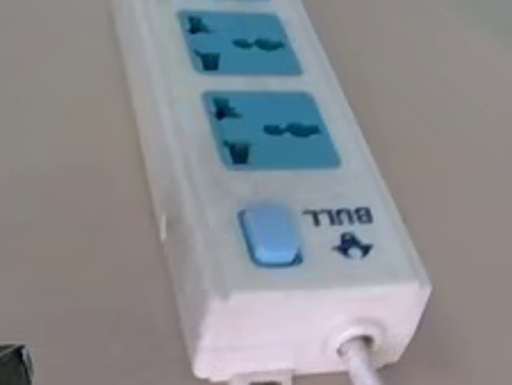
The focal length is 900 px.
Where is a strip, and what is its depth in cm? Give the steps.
Position in the image: (258, 144)
Opposite edges: (148, 181), (357, 127)
Apparent size = √((357 − 148)² + (181 − 127)²) = 216 px
Physical size ≈ 5.9 cm
Depth = focal length × physical size / apparent size = 900 × 5.9 / 216 = 24.6 cm
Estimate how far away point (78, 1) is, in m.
0.33
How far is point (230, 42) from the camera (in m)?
0.26
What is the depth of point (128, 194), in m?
0.27
